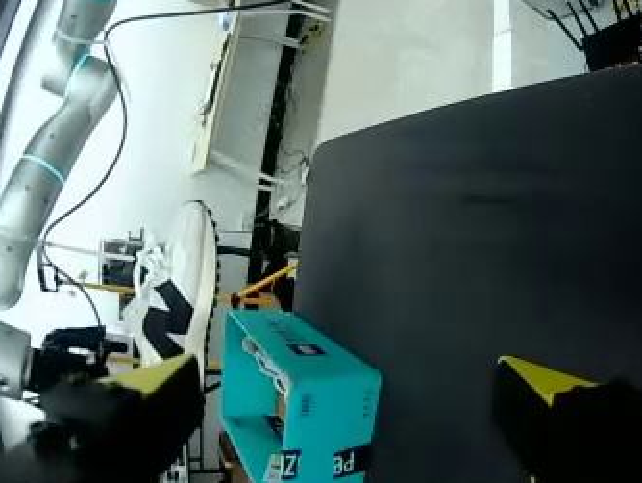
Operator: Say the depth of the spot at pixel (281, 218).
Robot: 323.6 centimetres
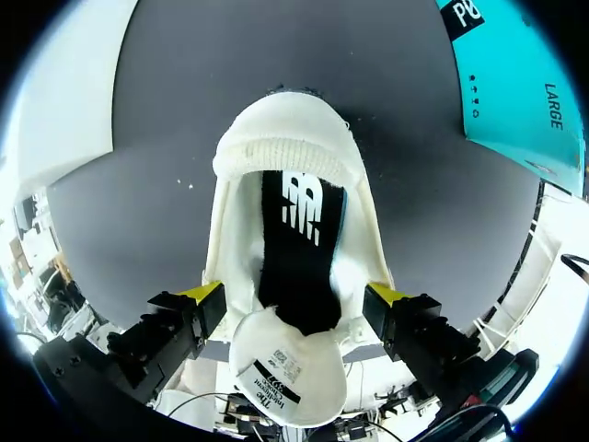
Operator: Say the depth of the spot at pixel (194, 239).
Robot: 18.7 centimetres
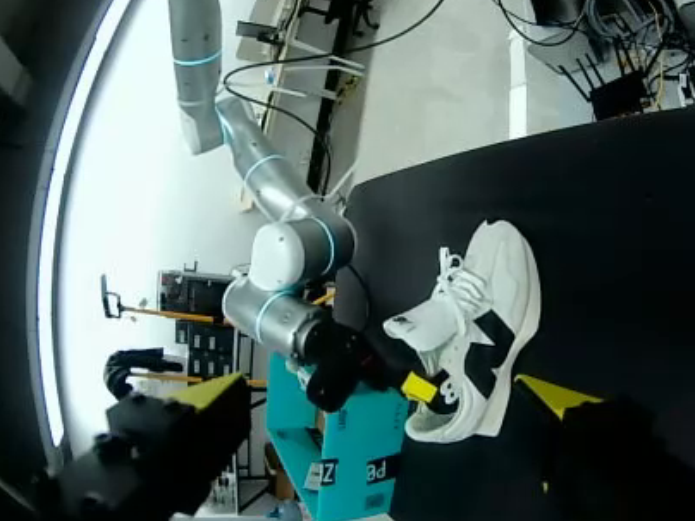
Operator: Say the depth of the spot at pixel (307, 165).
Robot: 359.1 centimetres
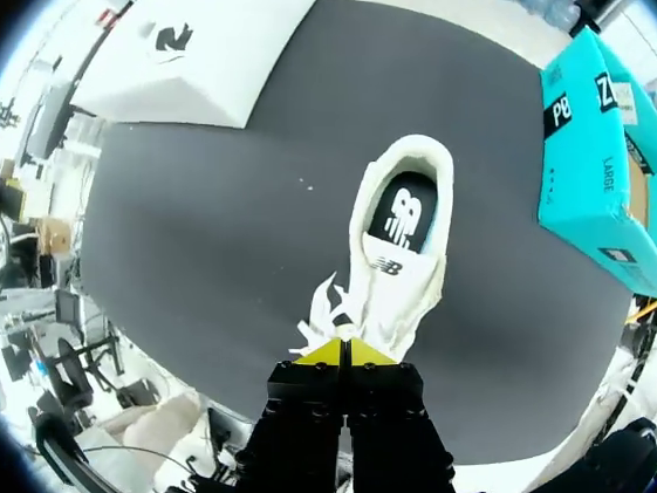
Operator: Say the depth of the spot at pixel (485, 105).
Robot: 24.6 centimetres
